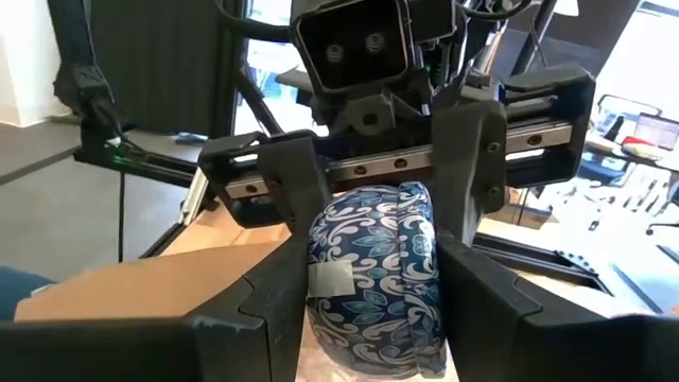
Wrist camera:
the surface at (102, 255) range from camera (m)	1.42
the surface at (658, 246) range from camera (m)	2.84
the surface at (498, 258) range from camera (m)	0.64
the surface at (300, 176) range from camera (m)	0.15
